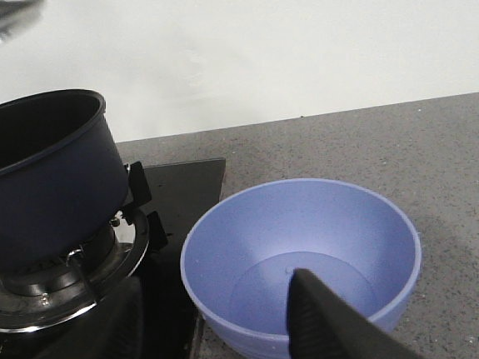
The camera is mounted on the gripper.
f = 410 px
### Does the ray from the fingers go within 5 cm of the light blue bowl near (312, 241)?
A: No B: Yes
A

### Does the ray from the fingers go within 5 cm of the pot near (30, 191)?
A: No B: Yes
A

### how much further does the gripper need to advance to be level with the pot
A: 3.7 cm B: 34.4 cm C: 16.4 cm D: 7.8 cm
C

### What forward advance puts the fingertips level with the light blue bowl?
A: 72.2 cm B: 20.1 cm C: 10.6 cm D: 38.1 cm
B

